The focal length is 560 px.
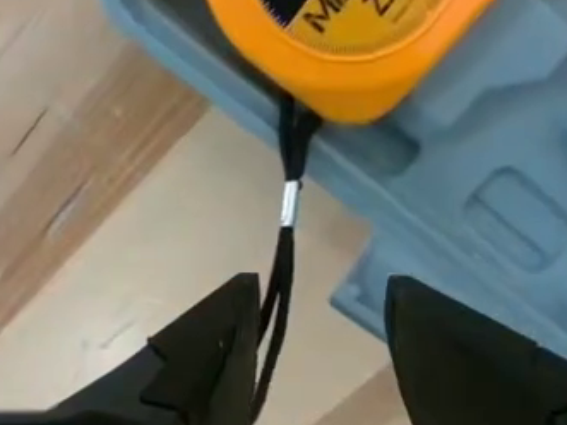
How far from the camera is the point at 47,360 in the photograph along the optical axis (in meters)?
0.172

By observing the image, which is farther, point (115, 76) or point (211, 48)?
point (115, 76)

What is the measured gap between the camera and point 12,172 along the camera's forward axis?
5.89 inches

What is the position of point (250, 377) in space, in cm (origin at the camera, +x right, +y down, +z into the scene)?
(-0.6, 2.8, 9.6)

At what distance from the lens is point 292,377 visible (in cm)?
17.5

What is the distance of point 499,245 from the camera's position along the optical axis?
141mm

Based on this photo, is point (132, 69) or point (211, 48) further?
point (132, 69)

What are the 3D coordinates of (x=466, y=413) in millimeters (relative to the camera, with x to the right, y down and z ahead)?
(25, 27, 75)

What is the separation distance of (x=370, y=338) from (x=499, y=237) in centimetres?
5.2

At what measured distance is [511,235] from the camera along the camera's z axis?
14.1 cm

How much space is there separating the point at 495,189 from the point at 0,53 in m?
0.129

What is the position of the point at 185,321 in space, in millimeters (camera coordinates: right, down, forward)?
(-14, 16, 82)

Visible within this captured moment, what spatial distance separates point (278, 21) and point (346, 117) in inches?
0.94

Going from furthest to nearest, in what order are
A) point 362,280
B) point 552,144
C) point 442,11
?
point 362,280 > point 552,144 > point 442,11

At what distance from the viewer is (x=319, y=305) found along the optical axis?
166 millimetres

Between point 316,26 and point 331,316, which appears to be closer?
point 316,26

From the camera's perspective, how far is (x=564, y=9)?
0.117m

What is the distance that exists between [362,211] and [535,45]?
53mm

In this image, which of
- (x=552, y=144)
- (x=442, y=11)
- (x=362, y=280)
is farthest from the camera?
(x=362, y=280)

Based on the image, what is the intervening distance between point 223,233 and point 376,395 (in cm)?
7.3

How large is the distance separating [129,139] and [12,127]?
0.031m

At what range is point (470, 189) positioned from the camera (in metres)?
0.137

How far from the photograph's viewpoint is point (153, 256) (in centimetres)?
15.9
